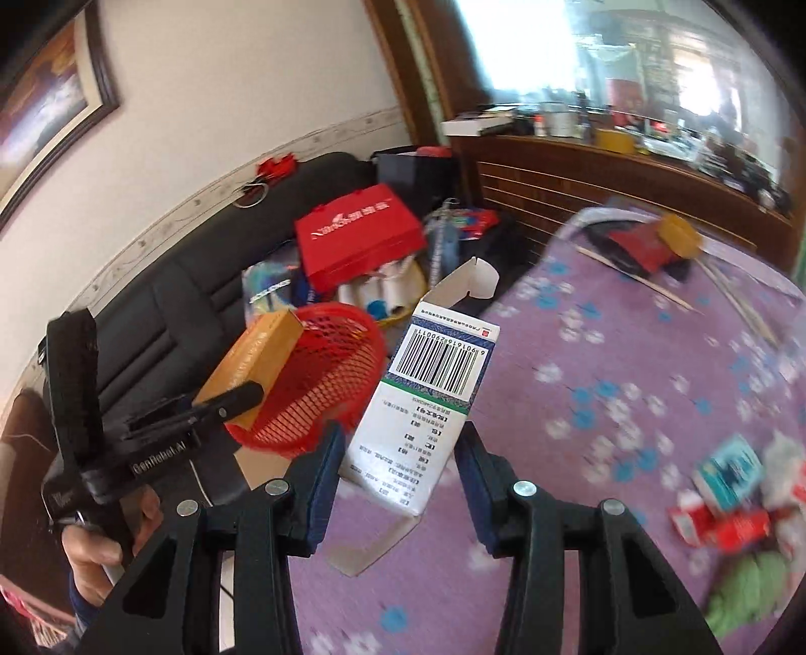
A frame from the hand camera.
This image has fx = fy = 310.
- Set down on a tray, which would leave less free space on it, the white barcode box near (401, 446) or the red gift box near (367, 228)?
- The red gift box.
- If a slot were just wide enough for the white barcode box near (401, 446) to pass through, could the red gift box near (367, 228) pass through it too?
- No.
